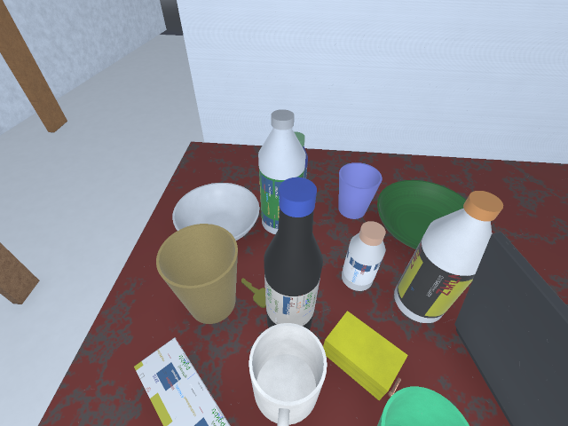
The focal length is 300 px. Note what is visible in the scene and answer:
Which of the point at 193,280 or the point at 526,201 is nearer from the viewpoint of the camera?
the point at 193,280

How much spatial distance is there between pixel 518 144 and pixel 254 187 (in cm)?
68.6

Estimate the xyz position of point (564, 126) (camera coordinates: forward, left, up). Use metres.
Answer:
(0.724, -0.670, 0.207)

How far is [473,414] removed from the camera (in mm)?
333

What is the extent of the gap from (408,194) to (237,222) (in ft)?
1.035

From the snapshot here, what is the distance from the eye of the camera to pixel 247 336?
0.389 metres

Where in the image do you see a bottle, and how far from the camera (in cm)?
(293, 257), 27.3 cm

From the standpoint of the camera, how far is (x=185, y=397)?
30.7cm

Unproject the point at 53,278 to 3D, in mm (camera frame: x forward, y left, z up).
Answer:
(1522, 1158, -328)

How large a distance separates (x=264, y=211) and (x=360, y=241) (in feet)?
0.562

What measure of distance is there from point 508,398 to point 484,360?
3.9 centimetres

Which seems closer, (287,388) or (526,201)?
(287,388)

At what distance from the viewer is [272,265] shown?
11.37 inches

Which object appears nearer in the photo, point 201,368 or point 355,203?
point 201,368

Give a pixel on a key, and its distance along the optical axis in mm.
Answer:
[257, 293], 428 mm

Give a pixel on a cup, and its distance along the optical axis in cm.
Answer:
[200, 265], 41.0 cm

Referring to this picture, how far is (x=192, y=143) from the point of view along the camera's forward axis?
698mm

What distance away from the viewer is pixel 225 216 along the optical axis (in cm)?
53.0

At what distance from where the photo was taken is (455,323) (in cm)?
39.2

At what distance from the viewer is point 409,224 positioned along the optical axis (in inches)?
20.71
